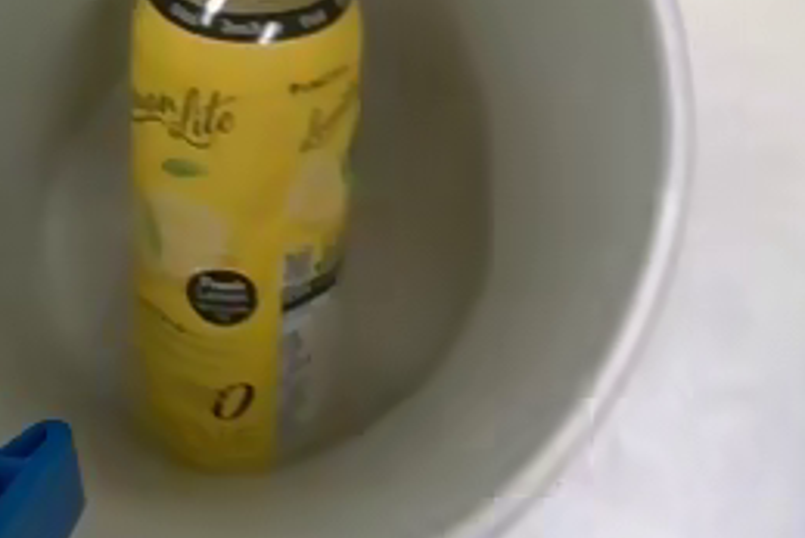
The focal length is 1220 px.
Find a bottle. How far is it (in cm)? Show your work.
Position in the image: (247, 60)
Edge pixels: (132, 143), (349, 143)
Size in pixels = 349 - 132 = 217 px
True size: about 6.0 cm
Depth = focal length * true size / size in pixels = 1220 * 6.0 / 217 = 33.7 cm
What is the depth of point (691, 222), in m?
0.483
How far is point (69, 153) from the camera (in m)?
0.432
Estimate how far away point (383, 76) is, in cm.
43.9
